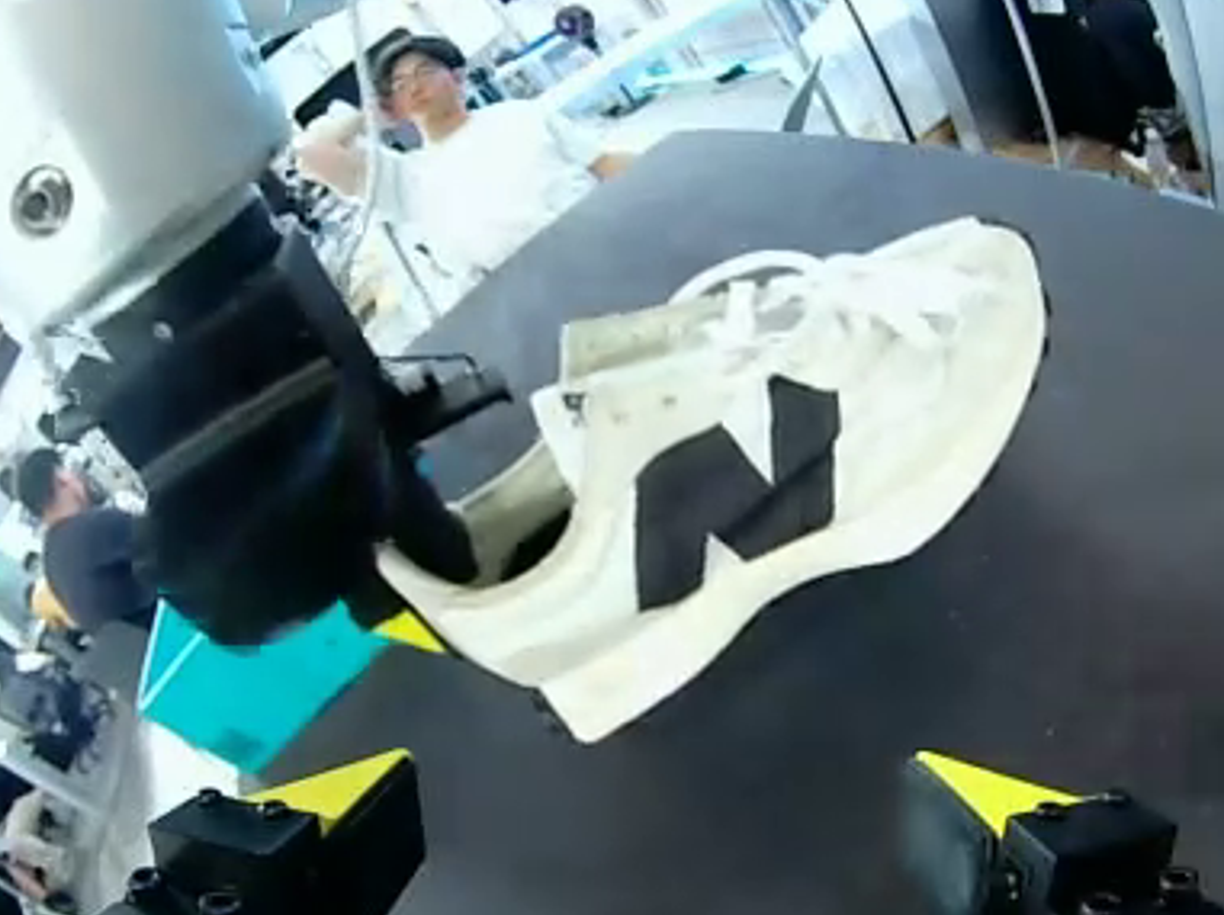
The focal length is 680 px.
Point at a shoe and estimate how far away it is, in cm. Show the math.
Position in the image: (759, 435)
Opposite edges: (647, 313), (808, 580)
Apparent span = sqrt((808 - 647)^2 + (580 - 313)^2) = 312 px
Actual span ≈ 11.4 cm
Depth = focal length * actual span / apparent span = 680 * 11.4 / 312 = 24.8 cm
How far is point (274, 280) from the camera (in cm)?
13.9
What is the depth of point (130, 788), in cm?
260.0
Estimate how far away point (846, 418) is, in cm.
22.6
